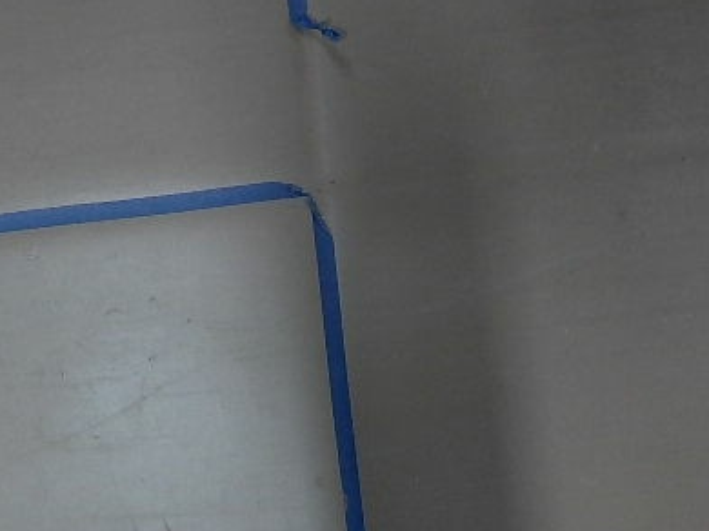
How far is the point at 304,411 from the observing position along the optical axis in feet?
1.518

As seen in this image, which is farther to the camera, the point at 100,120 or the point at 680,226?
the point at 680,226

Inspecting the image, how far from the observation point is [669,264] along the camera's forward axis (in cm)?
46.8

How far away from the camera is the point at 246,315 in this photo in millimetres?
453

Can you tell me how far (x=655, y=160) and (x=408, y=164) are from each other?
130 mm

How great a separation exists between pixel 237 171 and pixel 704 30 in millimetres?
254

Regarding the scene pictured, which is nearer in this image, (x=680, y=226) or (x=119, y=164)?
(x=119, y=164)

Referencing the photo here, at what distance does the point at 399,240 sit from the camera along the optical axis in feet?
1.493

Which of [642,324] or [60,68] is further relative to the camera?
[642,324]

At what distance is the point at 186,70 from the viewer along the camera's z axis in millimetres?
435

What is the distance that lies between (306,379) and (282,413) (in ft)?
0.077

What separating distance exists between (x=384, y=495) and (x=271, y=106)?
222 mm

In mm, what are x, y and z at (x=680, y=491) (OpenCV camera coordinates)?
(180, 125, 485)

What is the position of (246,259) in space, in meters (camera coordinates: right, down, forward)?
(-0.058, -0.003, 0.450)

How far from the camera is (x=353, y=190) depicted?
450 mm

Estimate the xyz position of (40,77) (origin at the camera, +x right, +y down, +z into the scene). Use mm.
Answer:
(-164, -99, 429)

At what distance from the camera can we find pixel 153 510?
46.3cm

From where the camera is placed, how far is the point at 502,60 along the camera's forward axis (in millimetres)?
448

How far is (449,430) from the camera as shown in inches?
18.51

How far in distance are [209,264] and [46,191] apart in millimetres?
95

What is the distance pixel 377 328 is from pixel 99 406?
158mm
